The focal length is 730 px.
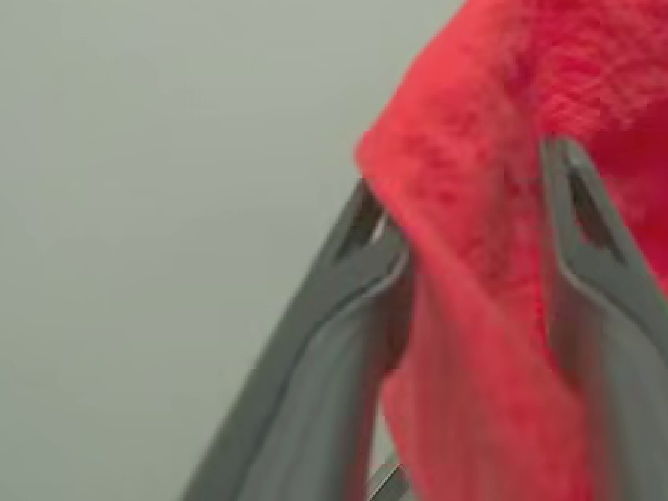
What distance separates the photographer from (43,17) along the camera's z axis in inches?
19.21

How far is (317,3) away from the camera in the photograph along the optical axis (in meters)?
0.606

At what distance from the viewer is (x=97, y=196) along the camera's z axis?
542mm

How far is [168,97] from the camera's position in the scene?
554mm

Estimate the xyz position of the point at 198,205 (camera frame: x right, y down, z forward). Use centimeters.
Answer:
(-10.3, -3.6, 58.9)

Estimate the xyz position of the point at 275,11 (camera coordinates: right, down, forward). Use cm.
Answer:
(-4.8, -19.6, 58.7)

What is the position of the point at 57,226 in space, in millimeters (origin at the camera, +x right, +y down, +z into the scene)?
(-185, -19, 531)

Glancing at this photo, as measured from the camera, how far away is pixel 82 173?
0.532 meters

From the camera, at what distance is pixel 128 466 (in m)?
0.608

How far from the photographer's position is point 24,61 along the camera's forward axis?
48.9 cm

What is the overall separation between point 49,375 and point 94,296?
0.059 m

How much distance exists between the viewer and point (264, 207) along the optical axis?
625mm

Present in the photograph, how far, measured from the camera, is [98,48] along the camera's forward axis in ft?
1.685
